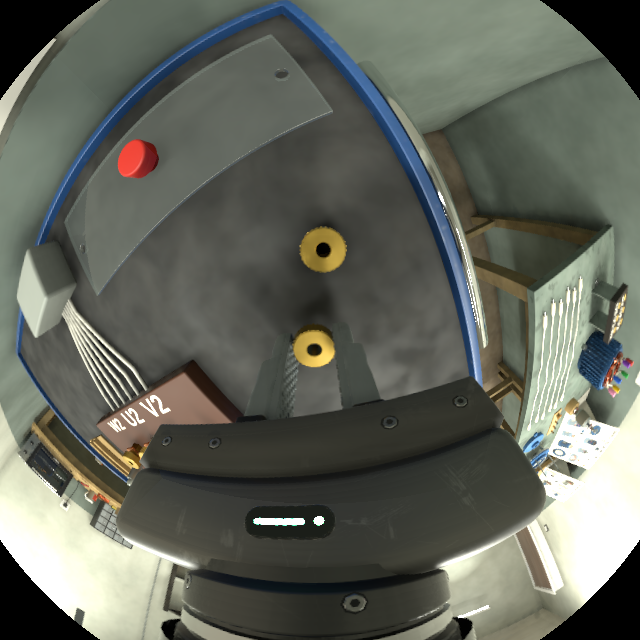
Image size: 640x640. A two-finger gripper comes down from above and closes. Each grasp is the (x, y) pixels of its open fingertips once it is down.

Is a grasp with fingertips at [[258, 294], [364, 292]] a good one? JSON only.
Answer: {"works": false, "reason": "misses"}

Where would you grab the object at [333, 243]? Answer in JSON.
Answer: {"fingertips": [[285, 259], [360, 238]]}

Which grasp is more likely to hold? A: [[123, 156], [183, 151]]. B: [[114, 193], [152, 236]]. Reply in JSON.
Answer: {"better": "A", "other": "misses"}

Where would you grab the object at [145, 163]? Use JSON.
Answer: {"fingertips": [[138, 193], [162, 131]]}

